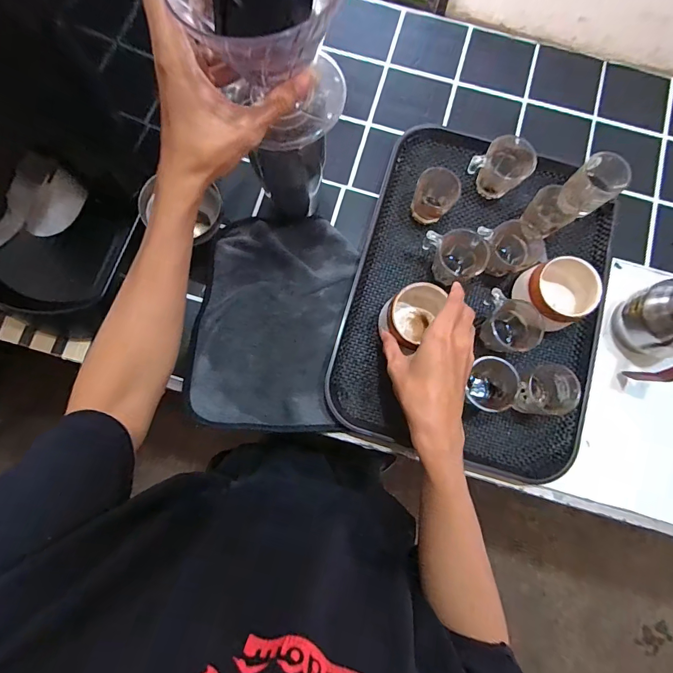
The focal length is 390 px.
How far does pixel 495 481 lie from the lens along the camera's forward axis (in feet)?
1.479

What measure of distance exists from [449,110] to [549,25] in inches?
61.64

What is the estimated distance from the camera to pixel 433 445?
34.0 cm

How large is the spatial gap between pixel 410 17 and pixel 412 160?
0.230m

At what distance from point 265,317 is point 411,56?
1.396 ft

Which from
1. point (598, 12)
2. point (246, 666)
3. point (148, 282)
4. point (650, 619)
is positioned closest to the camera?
point (246, 666)

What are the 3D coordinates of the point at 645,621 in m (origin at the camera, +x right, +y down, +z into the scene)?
(0.967, 0.895, 1.213)

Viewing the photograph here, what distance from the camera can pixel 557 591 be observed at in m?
1.321

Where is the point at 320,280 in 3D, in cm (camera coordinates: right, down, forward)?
(-2.0, -6.8, 47.7)

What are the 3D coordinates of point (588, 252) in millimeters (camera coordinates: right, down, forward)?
(322, -108, 496)

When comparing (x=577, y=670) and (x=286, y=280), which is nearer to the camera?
(x=286, y=280)

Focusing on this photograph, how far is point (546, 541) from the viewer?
4.441ft

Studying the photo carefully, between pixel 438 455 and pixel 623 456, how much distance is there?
613 mm

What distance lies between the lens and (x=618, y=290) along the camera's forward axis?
1.611 ft

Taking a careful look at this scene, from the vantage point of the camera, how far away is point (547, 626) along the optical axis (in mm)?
1306

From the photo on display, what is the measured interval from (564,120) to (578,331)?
302 millimetres

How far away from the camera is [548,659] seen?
126.5cm

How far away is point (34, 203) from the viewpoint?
356 mm

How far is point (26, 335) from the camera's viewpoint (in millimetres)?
471

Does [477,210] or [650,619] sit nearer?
[477,210]

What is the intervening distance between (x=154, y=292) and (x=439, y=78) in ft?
1.605

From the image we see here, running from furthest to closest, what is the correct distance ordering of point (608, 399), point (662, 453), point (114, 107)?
point (608, 399)
point (662, 453)
point (114, 107)

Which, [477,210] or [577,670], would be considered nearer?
[477,210]
